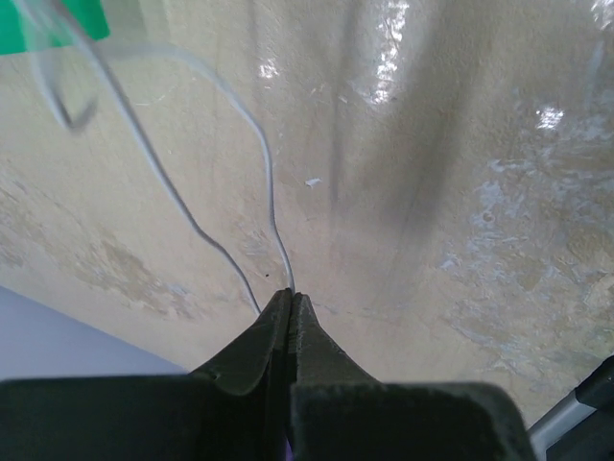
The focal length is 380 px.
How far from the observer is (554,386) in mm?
189

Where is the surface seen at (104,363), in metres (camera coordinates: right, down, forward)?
(-0.266, 0.165, 0.471)

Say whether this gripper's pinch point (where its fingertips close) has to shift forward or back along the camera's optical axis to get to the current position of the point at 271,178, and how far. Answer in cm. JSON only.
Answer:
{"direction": "forward", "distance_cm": 2.5}

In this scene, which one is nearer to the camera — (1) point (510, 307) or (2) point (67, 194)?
(1) point (510, 307)

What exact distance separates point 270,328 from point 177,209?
0.141m

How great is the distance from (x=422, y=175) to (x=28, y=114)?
8.82 inches

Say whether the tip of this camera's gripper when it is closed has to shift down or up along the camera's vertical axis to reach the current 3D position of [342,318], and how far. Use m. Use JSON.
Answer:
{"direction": "down", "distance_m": 0.026}

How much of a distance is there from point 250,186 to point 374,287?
81 millimetres

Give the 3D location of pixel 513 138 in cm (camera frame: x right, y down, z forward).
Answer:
(6.5, -3.1, 12.0)

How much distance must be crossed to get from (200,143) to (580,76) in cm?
14.8

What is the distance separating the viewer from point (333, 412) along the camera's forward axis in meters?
0.032

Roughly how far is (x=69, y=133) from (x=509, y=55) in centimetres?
22.1

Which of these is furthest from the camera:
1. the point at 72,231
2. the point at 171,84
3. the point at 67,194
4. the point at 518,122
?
the point at 72,231

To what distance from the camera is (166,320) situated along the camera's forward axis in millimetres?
331

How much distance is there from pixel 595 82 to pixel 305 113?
0.300 ft

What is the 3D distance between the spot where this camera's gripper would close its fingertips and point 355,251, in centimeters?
4.7

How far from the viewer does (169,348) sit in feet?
1.234

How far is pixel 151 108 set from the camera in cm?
17.4

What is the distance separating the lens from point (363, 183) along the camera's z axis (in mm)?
155

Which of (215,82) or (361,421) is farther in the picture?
(215,82)

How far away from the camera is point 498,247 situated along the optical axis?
149mm

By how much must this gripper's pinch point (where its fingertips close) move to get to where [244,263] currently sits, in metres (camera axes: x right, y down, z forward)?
(-0.034, -0.006, 0.078)

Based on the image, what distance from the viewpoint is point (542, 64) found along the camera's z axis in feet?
0.343

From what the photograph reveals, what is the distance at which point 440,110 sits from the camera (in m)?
0.124

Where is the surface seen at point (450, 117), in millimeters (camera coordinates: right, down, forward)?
(46, -39, 124)

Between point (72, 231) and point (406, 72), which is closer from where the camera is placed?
point (406, 72)

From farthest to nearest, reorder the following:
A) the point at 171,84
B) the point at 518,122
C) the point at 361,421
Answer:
the point at 171,84, the point at 518,122, the point at 361,421
